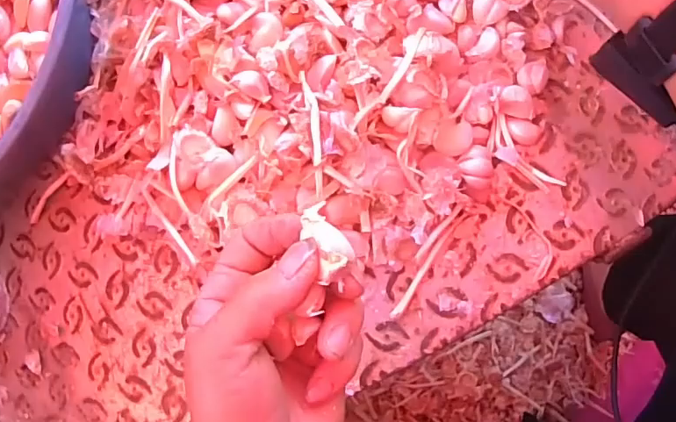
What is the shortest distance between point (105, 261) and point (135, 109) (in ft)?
0.396

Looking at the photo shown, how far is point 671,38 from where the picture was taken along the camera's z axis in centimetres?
23.8

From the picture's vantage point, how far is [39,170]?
41.0 cm

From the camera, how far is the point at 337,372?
22.2 centimetres

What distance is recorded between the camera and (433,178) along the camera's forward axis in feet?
1.168

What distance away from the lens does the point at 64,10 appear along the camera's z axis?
313 millimetres

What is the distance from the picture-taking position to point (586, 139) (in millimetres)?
373

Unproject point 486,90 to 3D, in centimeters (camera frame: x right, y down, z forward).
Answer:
(10.5, -8.6, 37.1)

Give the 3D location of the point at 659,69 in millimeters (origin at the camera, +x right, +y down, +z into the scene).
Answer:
(176, -78, 253)

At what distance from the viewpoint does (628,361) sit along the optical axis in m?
0.659

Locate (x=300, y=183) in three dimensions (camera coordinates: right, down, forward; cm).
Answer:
(-2.6, -1.9, 37.0)

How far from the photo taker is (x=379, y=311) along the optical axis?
0.373m

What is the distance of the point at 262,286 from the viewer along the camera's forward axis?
0.669ft
